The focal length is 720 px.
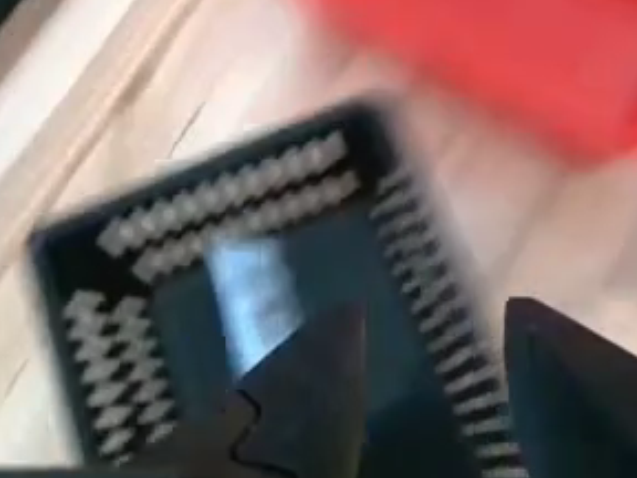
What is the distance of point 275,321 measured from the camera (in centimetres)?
21.9

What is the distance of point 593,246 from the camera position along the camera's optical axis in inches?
9.30

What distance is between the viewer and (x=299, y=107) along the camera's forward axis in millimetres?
265

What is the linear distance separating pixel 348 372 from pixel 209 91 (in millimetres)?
201

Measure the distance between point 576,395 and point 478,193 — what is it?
0.18 metres

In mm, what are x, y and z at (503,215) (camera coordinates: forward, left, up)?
(243, -64, 8)

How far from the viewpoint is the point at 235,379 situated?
0.24 m

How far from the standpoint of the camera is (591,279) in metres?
0.23

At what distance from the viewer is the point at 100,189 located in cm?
26.8

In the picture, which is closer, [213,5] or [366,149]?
[366,149]

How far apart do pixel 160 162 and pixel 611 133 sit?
15.7 cm

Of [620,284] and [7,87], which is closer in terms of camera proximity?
[620,284]

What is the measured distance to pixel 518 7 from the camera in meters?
0.26

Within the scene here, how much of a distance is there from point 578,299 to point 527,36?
9.8 centimetres

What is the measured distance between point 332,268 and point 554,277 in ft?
0.24

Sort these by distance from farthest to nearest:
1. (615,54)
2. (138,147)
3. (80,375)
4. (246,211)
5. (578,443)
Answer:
(138,147), (615,54), (246,211), (80,375), (578,443)

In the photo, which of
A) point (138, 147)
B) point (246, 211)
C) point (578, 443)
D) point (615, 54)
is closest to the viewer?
point (578, 443)

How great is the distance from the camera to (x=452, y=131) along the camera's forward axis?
25.3 cm

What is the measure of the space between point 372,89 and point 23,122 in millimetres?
134

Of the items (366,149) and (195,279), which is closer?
(366,149)

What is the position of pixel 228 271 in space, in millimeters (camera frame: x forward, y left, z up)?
(220, 27, -9)

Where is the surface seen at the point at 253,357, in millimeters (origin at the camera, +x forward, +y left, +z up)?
(214, 19, -35)

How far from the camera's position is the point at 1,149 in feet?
0.91
